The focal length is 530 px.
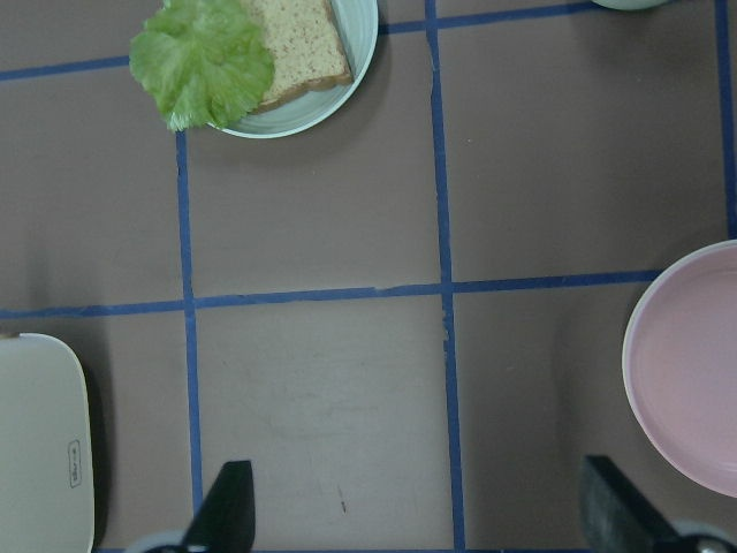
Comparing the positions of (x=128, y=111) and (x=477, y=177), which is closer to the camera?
(x=477, y=177)

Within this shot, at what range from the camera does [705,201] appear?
1.485ft

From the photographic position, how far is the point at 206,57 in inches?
18.23

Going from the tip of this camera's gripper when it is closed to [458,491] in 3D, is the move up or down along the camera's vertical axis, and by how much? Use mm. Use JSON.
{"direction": "down", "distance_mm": 132}

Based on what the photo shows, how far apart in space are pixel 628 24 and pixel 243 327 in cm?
43.4

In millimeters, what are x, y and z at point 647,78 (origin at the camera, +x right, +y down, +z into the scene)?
(238, -172, 458)

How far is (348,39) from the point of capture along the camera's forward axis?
1.586ft

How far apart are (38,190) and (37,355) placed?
6.76 inches

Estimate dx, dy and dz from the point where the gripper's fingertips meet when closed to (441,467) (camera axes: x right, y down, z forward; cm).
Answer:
(5.0, 11.1, 31.8)

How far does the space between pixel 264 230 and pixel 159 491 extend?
0.880ft

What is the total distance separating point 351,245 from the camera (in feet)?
1.60

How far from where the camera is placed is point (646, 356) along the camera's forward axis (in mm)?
449

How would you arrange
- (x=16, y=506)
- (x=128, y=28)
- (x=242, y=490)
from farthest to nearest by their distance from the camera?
(x=128, y=28), (x=16, y=506), (x=242, y=490)

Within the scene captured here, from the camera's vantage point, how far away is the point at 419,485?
0.48 m

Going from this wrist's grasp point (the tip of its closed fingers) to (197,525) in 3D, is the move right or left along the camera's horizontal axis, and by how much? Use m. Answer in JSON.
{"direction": "left", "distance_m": 0.049}

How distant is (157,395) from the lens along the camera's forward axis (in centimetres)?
51.0

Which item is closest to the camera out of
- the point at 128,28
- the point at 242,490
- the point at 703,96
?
the point at 242,490

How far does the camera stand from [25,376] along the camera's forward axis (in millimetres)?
439

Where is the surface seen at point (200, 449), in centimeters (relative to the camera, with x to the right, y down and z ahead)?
(-16.1, 16.2, 50.4)

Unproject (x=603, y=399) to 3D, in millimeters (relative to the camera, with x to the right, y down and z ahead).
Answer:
(201, 104, 462)

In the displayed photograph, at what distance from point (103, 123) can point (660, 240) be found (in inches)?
20.68

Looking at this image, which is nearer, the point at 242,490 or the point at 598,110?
the point at 242,490

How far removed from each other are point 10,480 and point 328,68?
1.373ft

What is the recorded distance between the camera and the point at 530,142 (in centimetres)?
47.0

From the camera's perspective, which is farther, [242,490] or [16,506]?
[16,506]

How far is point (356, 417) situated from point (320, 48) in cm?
33.0

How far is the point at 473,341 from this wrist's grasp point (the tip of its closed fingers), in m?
0.33
